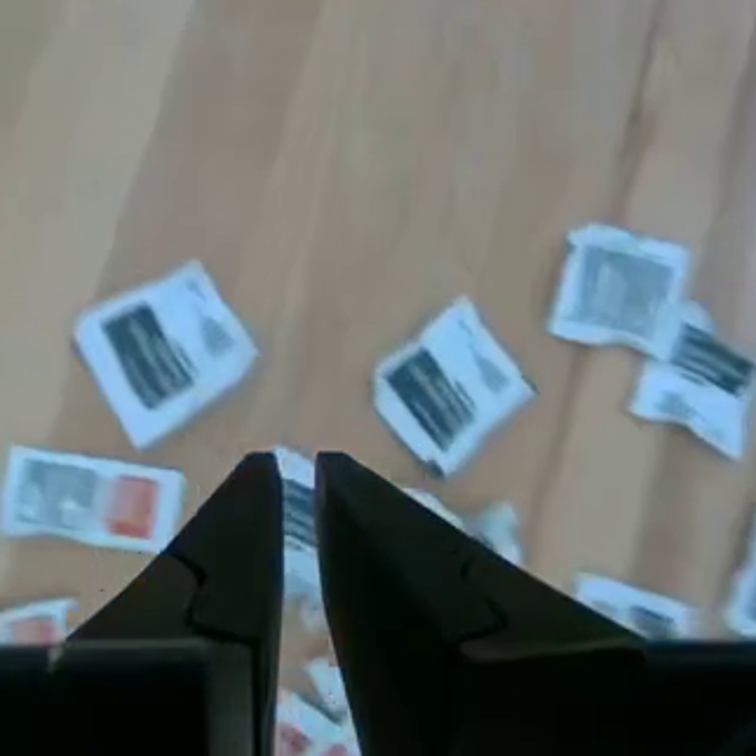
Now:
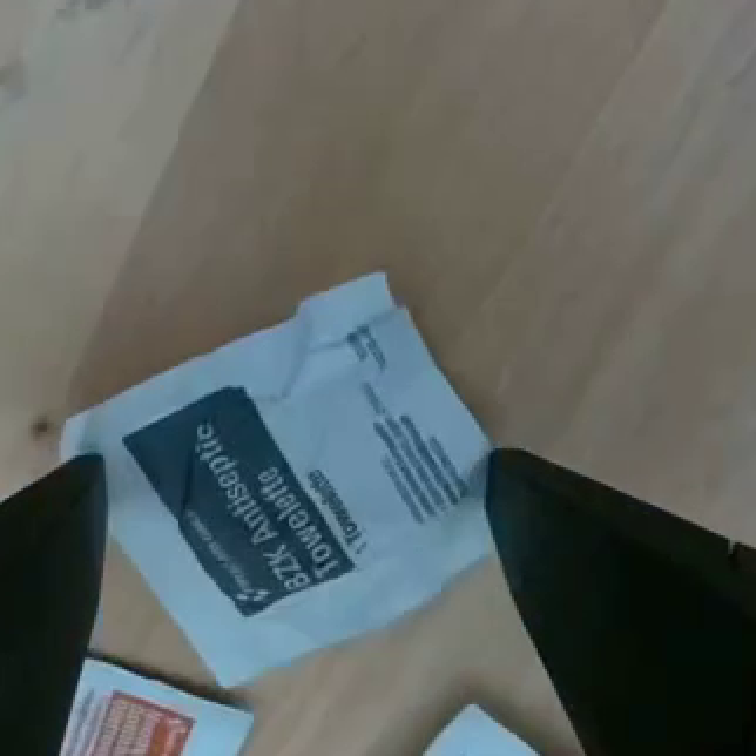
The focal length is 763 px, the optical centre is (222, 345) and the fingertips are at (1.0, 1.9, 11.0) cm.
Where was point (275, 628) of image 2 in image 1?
[160, 415]
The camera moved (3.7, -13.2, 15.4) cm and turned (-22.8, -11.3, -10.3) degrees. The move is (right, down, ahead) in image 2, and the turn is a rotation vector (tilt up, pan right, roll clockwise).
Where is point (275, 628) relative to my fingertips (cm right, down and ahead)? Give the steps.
In image 1: (160, 415)
Lens distortion: small
Corrected for the turn = (160, 415) rotated by (22.8, 11.3, 10.3) degrees = (329, 105)
Shift in y = 105 - 628 = -523 px
Pixels from centre = 105 - 345 = -240 px
Depth = (focal length · move down - pixels from centre · move ahead) / shift = (763 · (-13.2) - (-240) · 15.4) / (-523) = (-10071.6 - (-3696)) / (-523) = -6375.6 / (-523) = 12.2 cm
Right of the camera = (x - centre x) · depth / focal length = (275 - 222) · 12.2 / 763 = 0.8 cm
Down from the camera = (y - centre y) · depth / focal length = (628 - 345) · 12.2 / 763 = 4.5 cm
From the fingertips = (right, down, depth) - fingertips = (0.8, 4.5, 12.2) - (1.0, 1.9, 11.0) = (-0.2, 2.6, 1.2) cm
Between the fingers? no
